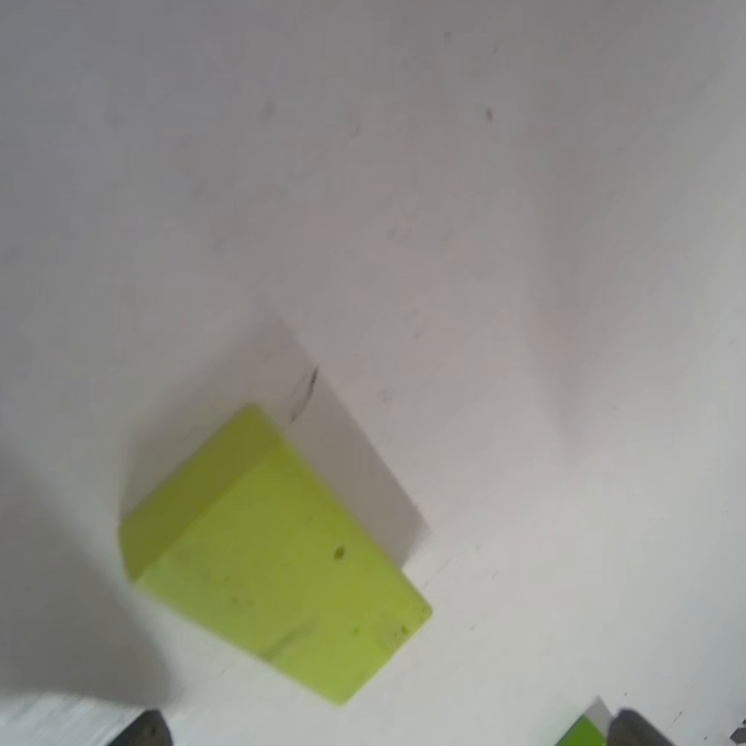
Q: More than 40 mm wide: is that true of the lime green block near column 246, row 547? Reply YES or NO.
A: NO.
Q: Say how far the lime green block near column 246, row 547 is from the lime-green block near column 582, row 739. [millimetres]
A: 263
